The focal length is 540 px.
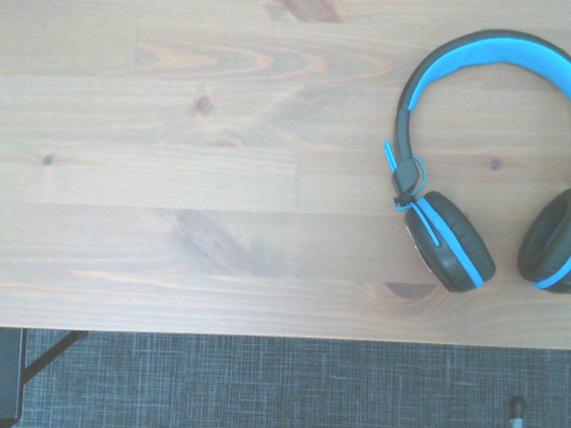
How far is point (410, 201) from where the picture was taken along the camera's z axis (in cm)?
34.7

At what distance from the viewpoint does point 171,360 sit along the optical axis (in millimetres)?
1125

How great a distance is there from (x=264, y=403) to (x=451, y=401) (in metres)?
0.379

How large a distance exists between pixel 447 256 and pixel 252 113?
0.165 metres

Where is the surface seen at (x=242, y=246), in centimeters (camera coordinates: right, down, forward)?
(-3.1, 2.6, 37.4)

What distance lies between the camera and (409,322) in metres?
0.369

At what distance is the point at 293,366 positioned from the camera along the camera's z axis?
1.113 m

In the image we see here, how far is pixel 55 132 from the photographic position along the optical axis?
382 mm

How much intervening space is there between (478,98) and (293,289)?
18.6cm

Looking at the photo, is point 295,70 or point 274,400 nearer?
point 295,70

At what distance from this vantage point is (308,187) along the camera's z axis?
1.237 feet

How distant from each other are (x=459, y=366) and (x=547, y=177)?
0.824 m

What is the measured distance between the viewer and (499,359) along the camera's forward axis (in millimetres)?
1106

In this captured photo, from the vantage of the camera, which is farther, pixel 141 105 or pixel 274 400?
pixel 274 400

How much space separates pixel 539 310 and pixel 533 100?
145 mm

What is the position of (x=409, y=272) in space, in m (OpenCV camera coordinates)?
(0.085, 0.044, 0.372)

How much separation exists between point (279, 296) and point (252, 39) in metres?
0.182

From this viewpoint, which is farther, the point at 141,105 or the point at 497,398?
the point at 497,398

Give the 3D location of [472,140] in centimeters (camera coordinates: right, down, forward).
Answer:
(12.9, -4.8, 37.8)

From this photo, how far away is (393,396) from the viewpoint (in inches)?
43.50

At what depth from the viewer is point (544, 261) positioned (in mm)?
322
